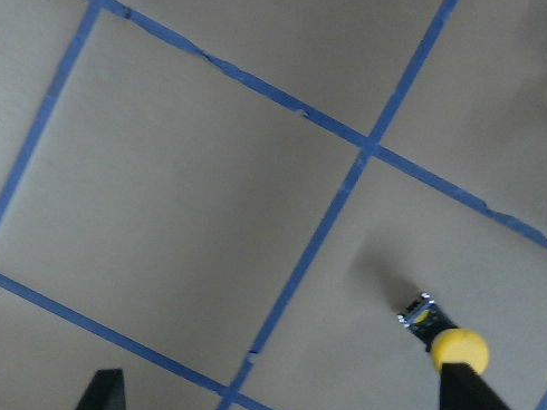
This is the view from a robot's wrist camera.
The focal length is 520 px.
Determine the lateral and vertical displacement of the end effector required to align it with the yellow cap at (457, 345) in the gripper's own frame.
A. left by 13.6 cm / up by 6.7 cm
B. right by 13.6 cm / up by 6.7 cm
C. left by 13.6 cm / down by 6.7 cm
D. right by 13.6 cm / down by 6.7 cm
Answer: D. right by 13.6 cm / down by 6.7 cm
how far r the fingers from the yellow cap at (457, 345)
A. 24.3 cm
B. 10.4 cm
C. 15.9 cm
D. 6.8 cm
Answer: A. 24.3 cm
